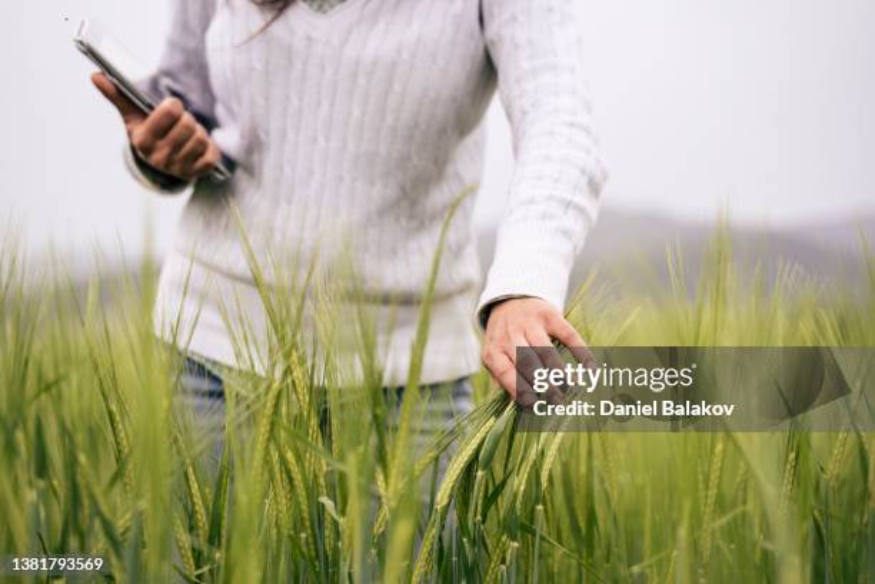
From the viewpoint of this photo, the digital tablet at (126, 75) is 5 ft away.
